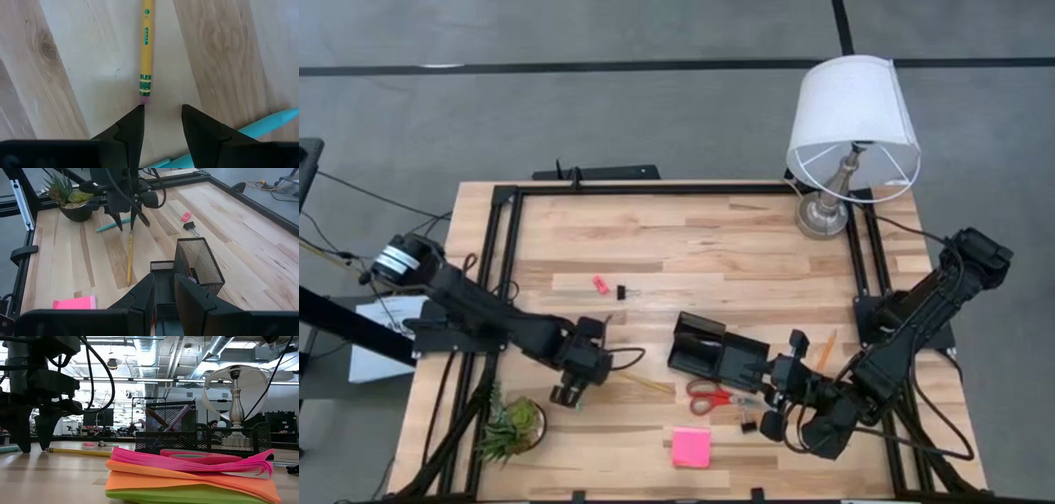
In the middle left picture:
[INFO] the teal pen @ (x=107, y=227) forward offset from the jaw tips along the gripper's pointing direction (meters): 0.36
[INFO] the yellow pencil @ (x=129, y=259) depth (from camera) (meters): 0.38
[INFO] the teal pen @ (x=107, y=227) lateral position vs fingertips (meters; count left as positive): 0.14
